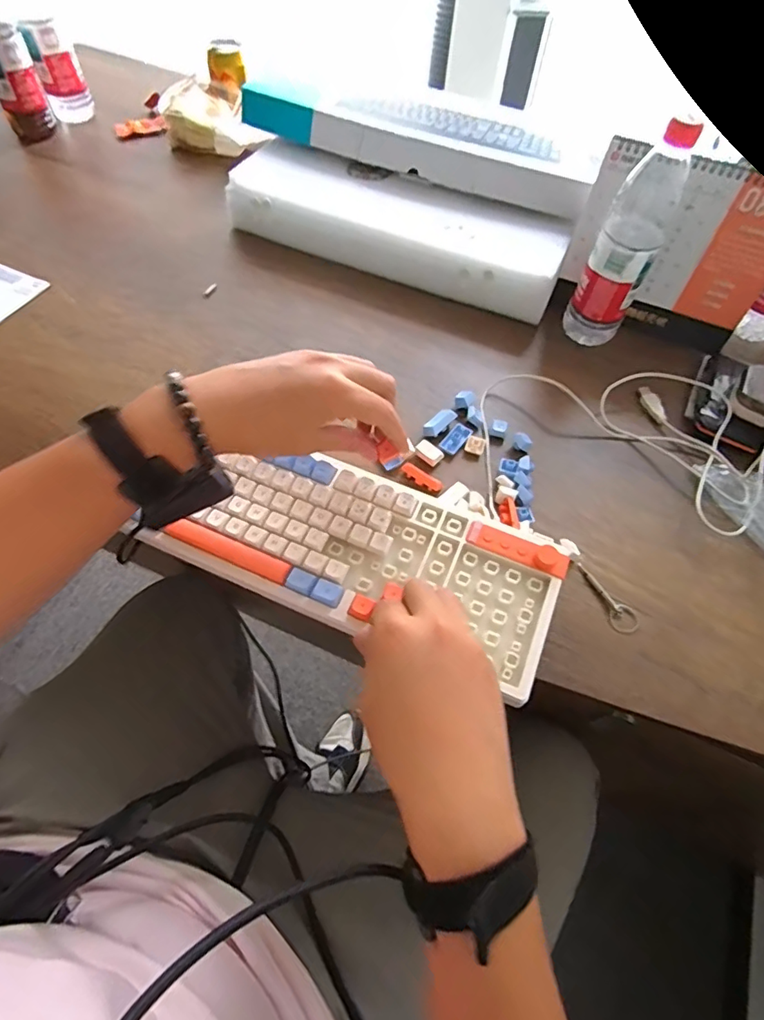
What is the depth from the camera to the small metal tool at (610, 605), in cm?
45.0
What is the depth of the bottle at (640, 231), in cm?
54.5
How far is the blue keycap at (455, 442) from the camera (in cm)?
52.9
